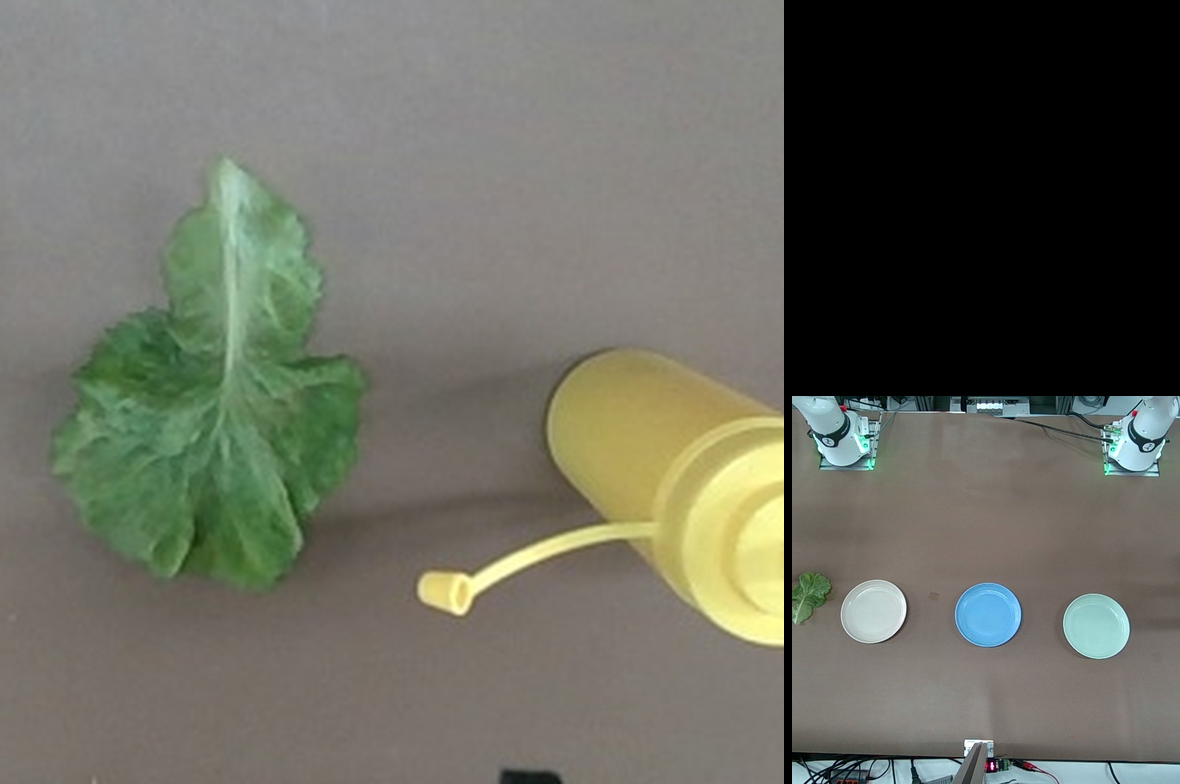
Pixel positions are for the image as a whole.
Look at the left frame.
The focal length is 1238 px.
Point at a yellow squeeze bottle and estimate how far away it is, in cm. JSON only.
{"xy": [725, 502], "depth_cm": 34.3}
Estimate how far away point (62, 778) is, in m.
0.536
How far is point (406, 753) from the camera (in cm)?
53.2
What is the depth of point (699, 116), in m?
0.486
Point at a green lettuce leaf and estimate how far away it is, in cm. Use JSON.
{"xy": [215, 390], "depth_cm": 49.1}
